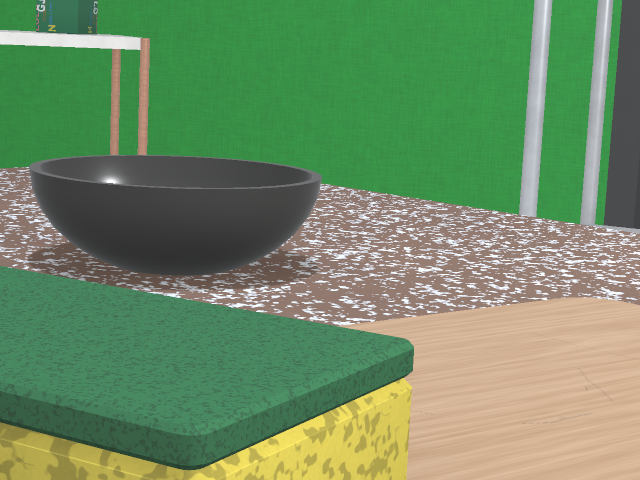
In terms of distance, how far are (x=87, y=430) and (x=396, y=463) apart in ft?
0.205

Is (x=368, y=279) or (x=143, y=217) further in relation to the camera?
(x=368, y=279)

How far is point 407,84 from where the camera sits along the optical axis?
9.973 ft

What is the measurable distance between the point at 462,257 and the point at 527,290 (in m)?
0.058

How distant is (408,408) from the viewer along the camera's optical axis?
0.218 metres

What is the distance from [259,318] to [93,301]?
0.032m

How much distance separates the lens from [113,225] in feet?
1.260

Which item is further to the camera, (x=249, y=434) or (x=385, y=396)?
(x=385, y=396)

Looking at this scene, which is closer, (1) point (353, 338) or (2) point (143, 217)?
(1) point (353, 338)

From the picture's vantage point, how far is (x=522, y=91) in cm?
292.2

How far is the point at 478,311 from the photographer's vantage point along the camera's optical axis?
0.374m

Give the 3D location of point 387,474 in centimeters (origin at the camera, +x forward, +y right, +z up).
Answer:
(21.4, 1.1, -3.9)

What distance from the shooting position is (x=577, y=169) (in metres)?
2.890

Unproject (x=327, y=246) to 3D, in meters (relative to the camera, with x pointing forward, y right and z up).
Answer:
(0.476, 0.003, -0.002)

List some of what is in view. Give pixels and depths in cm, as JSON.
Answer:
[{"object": "bowl", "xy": [174, 214], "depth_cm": 37.9}]

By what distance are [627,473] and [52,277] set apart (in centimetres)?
11.7

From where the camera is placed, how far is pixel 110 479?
173 millimetres

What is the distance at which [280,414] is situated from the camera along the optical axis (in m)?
0.182
